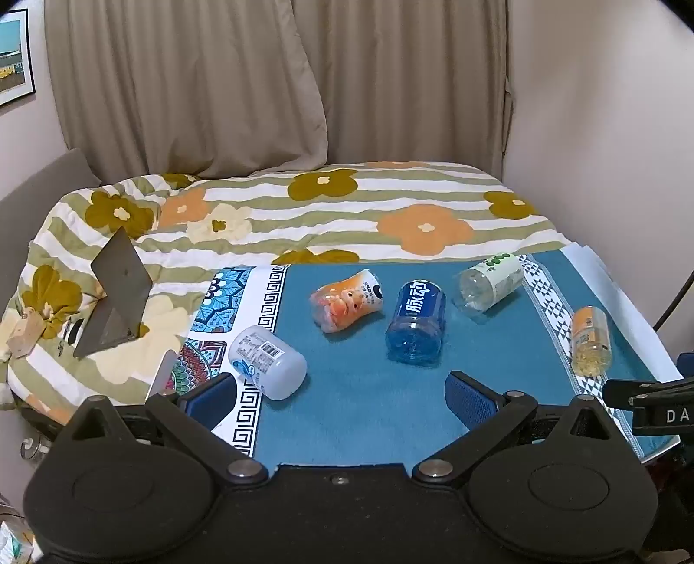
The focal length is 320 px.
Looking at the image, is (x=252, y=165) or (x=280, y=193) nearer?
(x=280, y=193)

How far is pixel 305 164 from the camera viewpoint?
1305 millimetres

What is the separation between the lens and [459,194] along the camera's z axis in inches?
43.08

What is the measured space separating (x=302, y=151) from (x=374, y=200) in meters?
0.514

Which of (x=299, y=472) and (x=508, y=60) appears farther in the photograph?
(x=508, y=60)

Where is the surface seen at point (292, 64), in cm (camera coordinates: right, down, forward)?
(-19.3, -93.9, 102.4)

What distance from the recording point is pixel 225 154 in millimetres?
1376

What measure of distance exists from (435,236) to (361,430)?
713 mm

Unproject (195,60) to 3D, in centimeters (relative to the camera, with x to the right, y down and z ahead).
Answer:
(-65.4, -108.6, 104.6)

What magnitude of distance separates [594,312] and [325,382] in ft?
1.222

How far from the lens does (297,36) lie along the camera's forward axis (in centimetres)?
95.6

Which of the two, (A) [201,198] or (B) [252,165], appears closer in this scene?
(A) [201,198]

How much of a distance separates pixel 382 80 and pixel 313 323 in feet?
4.216

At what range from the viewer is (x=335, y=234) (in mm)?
942

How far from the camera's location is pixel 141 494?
4.4 cm

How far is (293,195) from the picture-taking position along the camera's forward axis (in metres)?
1.129

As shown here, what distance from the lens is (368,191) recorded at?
1.102 m

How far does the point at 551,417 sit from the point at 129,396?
720 mm

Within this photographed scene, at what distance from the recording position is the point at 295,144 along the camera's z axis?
1318 millimetres

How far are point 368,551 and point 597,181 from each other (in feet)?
3.943

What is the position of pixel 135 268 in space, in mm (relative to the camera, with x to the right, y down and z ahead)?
(-575, -91, 774)

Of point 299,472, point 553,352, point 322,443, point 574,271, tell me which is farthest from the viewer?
point 574,271

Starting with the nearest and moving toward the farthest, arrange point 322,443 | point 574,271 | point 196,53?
point 322,443
point 574,271
point 196,53
